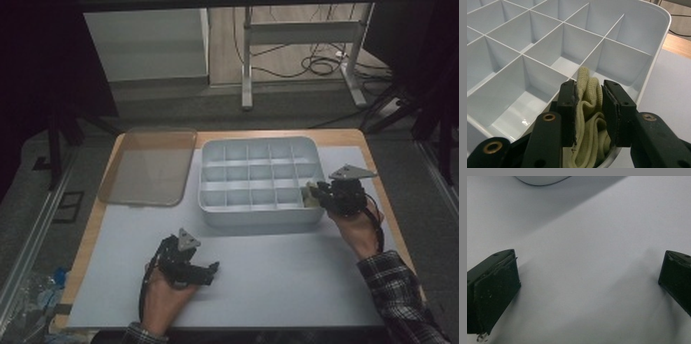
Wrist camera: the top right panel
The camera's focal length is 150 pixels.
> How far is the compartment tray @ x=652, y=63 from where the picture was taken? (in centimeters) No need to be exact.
It's about 13 centimeters away.
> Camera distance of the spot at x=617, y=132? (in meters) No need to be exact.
0.07 meters or so.
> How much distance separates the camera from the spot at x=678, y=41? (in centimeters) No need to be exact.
33 centimeters or so.
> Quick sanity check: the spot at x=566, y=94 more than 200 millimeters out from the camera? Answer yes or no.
No.
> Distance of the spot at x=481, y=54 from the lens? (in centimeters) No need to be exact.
Its depth is about 19 centimeters.
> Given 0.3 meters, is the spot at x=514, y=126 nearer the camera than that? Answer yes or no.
Yes.
